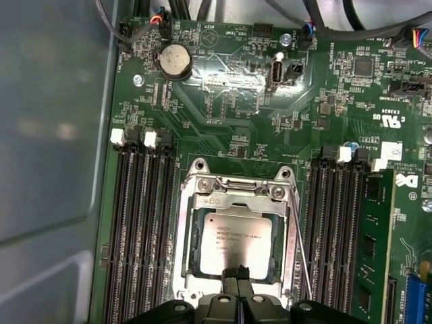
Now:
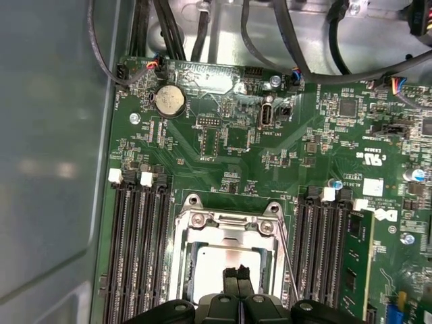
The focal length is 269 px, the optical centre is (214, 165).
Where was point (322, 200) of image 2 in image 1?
[337, 161]
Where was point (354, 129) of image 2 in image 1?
[370, 89]
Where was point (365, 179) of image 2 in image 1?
[383, 143]
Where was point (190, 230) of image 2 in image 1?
[196, 196]
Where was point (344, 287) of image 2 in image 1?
[362, 256]
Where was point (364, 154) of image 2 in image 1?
[381, 116]
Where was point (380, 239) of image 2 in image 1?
[399, 206]
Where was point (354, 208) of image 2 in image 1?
[373, 170]
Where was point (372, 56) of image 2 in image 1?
[388, 13]
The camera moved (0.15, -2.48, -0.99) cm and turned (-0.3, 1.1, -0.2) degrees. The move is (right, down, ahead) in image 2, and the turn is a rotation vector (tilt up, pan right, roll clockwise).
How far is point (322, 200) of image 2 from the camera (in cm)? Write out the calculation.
In image 1: (337, 161)
Lens distortion: small
Without the rotation = (337, 161) rotated by (0.3, -1.1, 0.2) degrees = (331, 160)
Disparity in y = 160 − 200 = -40 px
Pixels from centre = 160 − 165 = -5 px
Depth = (focal length × move down − pixels from centre × move ahead) ÷ disparity = (269 × (-2.48) − (-5) × (-0.99)) ÷ (-40) = (-667.12 − 4.95) ÷ (-40) = -672.07 ÷ (-40) = 16.8 cm
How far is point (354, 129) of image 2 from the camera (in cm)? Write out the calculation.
In image 1: (370, 89)
Lens distortion: small
Without the rotation = (370, 89) rotated by (0.3, -1.1, 0.2) degrees = (364, 89)
Disparity in y = 89 − 129 = -40 px
Pixels from centre = 89 − 165 = -76 px
Depth = (focal length × move down − pixels from centre × move ahead) ÷ disparity = (269 × (-2.48) − (-76) × (-0.99)) ÷ (-40) = (-667.12 − 75.24) ÷ (-40) = -742.36 ÷ (-40) = 18.6 cm
